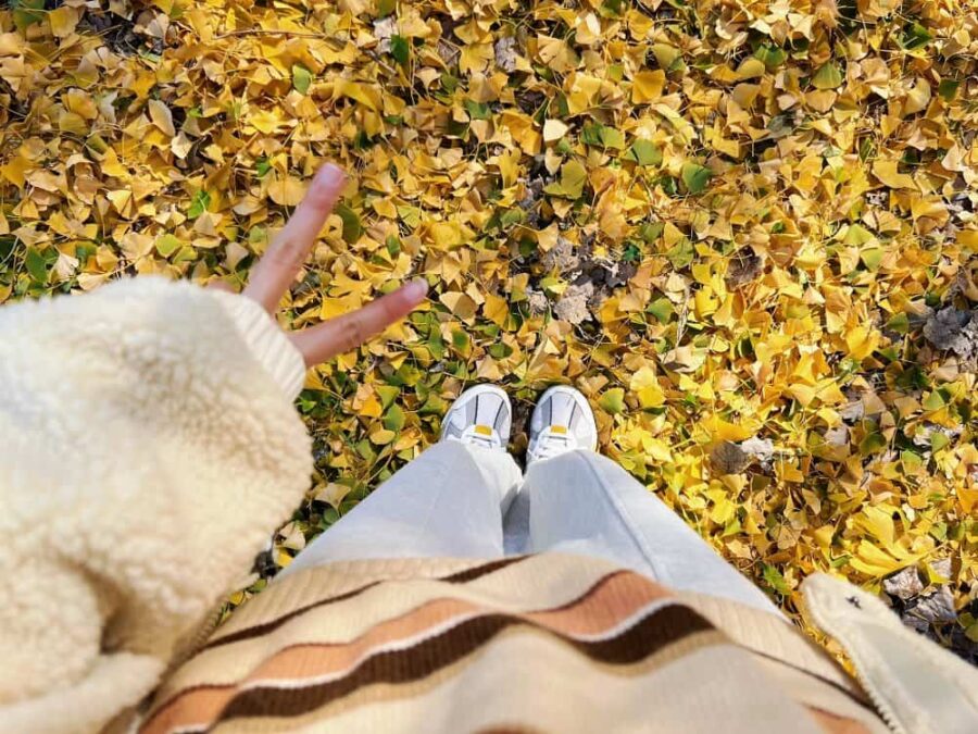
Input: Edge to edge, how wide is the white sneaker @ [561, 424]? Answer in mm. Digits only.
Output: 97
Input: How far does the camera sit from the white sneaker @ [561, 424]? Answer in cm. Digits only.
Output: 109.5
